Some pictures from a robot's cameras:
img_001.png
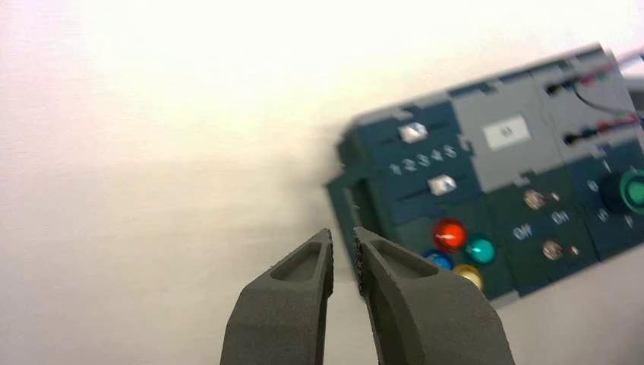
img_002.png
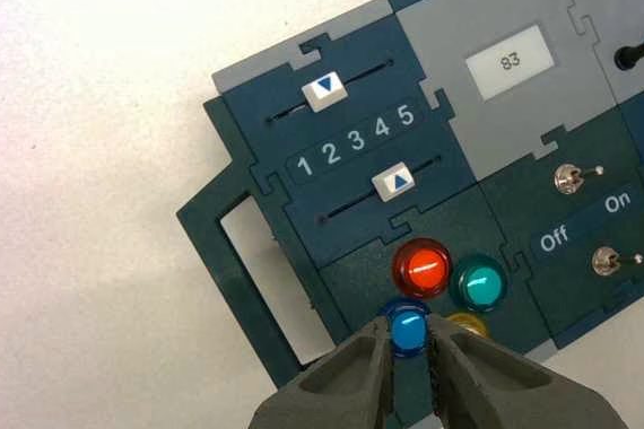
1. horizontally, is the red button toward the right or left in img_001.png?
Right
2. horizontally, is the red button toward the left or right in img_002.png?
Right
